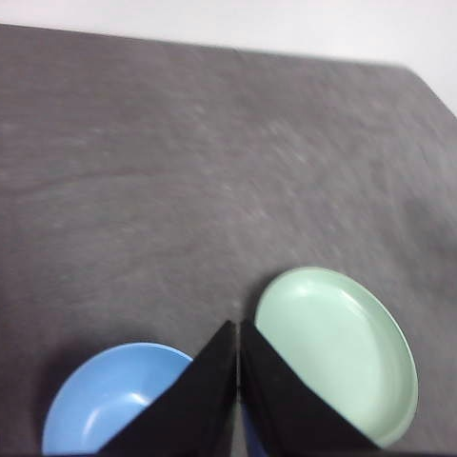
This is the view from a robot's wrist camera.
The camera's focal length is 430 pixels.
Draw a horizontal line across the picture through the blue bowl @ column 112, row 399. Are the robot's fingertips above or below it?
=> above
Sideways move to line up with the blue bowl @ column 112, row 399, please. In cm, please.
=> 10.7 left
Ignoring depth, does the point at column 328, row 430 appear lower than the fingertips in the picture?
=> yes
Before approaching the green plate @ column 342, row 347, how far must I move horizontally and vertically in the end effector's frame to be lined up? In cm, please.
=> 11.9 right and 23.2 down
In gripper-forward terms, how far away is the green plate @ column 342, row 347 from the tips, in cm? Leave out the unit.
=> 31.6
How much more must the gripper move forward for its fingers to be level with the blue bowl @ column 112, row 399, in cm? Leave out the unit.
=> 18.7
